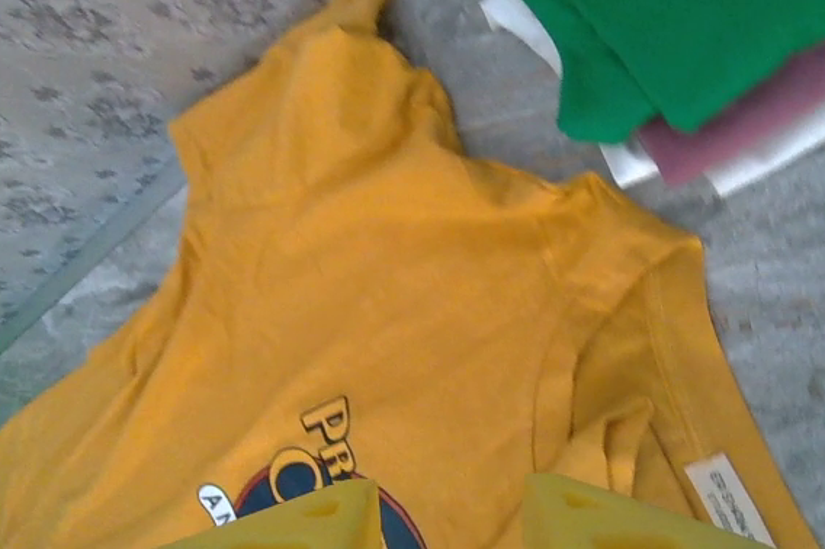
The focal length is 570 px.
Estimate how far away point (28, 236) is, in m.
0.432
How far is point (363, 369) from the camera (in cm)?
30.1
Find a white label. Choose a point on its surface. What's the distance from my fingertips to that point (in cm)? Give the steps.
Where the fingertips would meet: pixel (451, 502), depth ≈ 9.3 cm
White label: pixel (728, 504), depth ≈ 21.3 cm
Forward = object depth - fingertip depth = 21.3 - 9.3 = 12.0 cm
Right of the fingertips ≈ 10.6 cm
Down from the fingertips ≈ 4.7 cm
Straight-line distance = √(forward² + right² + down²) = √(12.0² + 10.6² + 4.7²) = 16.7 cm
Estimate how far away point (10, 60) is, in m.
0.300
